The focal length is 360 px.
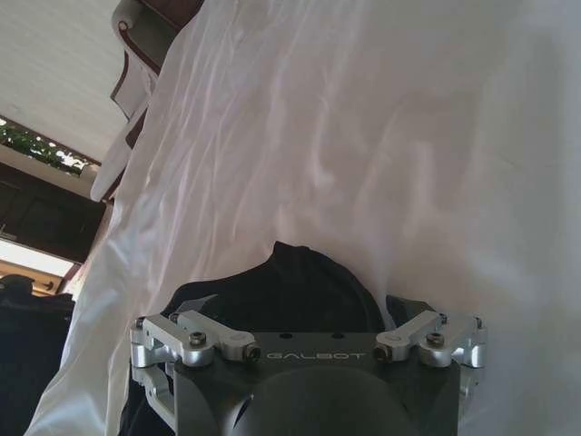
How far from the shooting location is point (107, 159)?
3.60m

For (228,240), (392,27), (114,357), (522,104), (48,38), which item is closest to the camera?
(522,104)

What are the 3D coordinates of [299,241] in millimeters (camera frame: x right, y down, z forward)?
(10, 16, 284)

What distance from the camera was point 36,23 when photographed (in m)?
2.96

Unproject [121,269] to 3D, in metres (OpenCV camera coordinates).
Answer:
(-0.297, 0.087, 0.637)

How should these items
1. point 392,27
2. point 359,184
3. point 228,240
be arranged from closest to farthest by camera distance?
point 359,184
point 392,27
point 228,240

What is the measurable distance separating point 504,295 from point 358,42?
0.871ft

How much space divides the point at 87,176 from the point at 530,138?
18.885 ft

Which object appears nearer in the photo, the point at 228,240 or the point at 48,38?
the point at 228,240

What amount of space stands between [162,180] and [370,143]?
48.4 cm

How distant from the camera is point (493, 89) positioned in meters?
0.21

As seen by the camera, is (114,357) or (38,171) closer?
(114,357)

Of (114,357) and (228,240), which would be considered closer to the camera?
(228,240)

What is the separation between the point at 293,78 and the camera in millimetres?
402

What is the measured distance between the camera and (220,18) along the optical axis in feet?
2.73

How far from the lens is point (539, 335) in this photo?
0.481 feet

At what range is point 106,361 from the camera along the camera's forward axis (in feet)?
1.70

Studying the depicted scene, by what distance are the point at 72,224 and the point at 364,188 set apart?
16.292ft

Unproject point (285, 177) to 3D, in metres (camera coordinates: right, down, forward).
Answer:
(0.000, -0.041, 0.335)

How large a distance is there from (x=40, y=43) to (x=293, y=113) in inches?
147.68

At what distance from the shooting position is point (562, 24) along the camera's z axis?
7.62 inches

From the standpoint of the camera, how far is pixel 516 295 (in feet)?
0.52

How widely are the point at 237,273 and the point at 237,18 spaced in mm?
594
